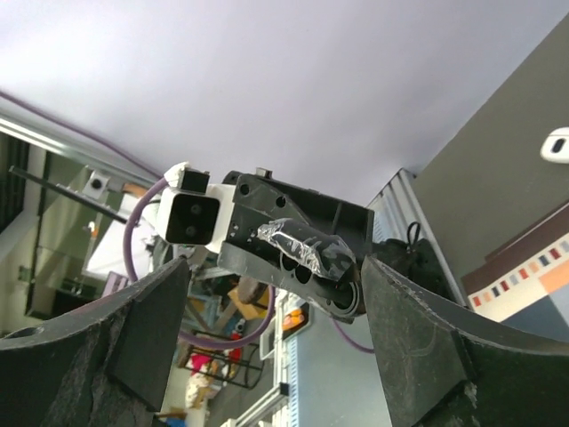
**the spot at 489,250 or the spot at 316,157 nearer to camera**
spot at 489,250

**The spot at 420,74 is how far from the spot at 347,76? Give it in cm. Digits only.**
13.5

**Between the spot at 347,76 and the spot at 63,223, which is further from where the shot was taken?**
spot at 63,223

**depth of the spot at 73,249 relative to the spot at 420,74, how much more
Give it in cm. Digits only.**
355.8

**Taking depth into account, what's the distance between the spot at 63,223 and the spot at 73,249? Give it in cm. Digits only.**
33.4

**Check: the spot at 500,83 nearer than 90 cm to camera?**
Yes

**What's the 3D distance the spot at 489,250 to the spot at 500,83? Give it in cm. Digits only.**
34.7

